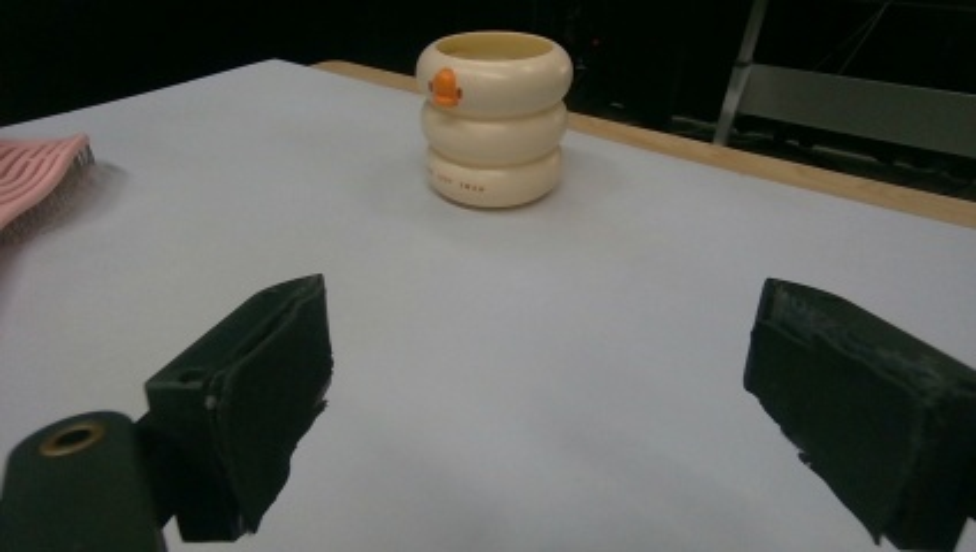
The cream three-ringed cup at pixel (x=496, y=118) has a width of 4 in.
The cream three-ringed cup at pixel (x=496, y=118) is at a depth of 12 in.
